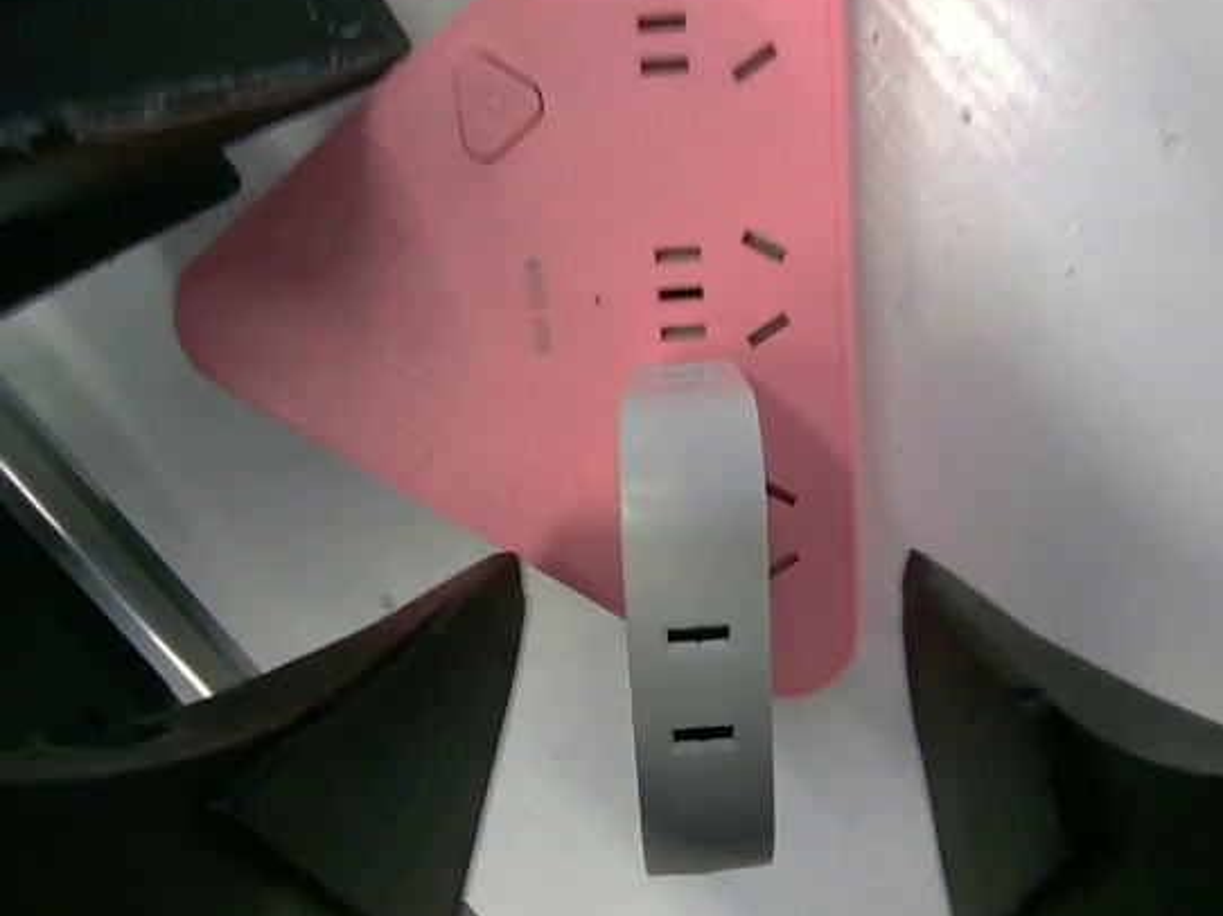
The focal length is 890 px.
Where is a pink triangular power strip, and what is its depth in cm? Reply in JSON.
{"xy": [594, 183], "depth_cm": 14.3}
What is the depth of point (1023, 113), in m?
0.161
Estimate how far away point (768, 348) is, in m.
0.149
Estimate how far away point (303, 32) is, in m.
0.129
